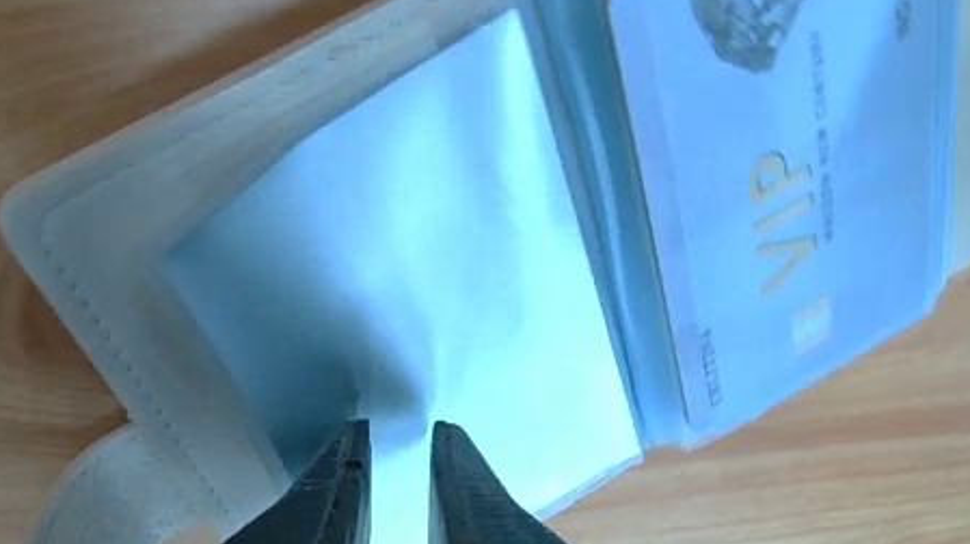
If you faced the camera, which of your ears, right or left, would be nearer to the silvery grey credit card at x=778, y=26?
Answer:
Left
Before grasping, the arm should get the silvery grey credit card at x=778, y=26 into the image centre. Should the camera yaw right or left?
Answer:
Right
